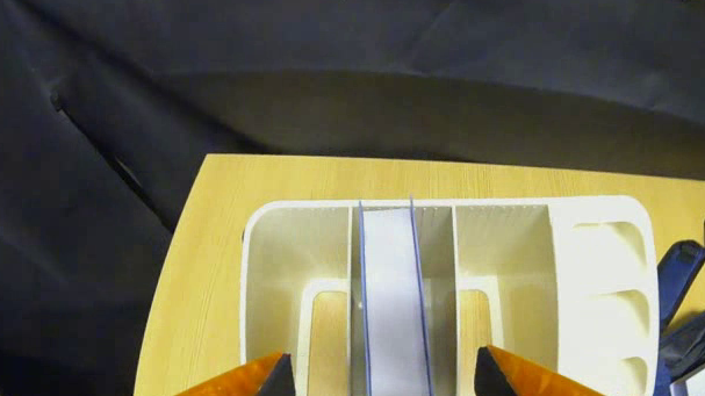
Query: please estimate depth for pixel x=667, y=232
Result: 417 millimetres
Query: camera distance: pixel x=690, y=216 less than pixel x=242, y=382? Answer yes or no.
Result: no
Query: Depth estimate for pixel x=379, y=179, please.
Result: 539 millimetres
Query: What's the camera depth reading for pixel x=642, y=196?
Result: 459 millimetres
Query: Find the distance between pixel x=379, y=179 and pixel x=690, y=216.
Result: 540 millimetres
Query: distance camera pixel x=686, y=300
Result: 357 millimetres
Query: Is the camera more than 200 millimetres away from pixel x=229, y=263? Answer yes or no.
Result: yes
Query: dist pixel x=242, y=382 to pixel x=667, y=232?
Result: 609 millimetres
